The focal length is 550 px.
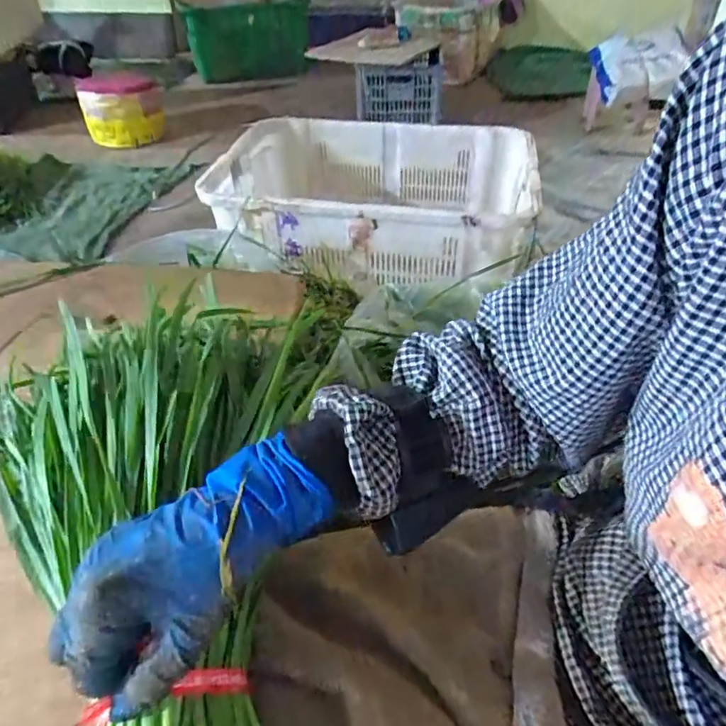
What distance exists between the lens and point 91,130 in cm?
221.6

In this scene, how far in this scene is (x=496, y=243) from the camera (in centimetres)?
104.6

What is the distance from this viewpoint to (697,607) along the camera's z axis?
0.276 meters

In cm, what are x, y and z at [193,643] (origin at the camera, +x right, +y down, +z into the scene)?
(-8.0, 13.2, 25.8)

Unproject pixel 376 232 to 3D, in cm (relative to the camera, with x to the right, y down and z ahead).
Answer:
(2.6, -25.5, 107.2)

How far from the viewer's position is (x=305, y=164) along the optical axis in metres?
1.389

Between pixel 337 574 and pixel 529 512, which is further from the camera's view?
pixel 529 512

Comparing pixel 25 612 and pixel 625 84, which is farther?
pixel 625 84

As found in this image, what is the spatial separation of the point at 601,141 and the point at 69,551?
248.2cm

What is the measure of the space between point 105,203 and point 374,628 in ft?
5.846

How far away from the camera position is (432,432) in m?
0.344

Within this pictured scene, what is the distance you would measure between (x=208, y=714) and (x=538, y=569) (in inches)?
10.24

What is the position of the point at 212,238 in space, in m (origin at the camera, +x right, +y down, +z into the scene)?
(-0.283, -0.234, 1.033)

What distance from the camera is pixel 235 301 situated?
733mm

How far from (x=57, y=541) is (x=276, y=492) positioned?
0.197m

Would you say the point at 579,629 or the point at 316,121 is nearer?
the point at 579,629

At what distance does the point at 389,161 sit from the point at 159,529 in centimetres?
133.6

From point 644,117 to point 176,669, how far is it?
2.778m

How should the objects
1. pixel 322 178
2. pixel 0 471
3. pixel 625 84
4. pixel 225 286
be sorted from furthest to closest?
pixel 625 84 → pixel 322 178 → pixel 225 286 → pixel 0 471

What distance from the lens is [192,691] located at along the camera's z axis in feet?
0.927

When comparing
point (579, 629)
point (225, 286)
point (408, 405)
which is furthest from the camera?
point (225, 286)

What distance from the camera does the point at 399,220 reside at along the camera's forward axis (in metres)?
1.056

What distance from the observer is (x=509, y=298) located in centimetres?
35.3
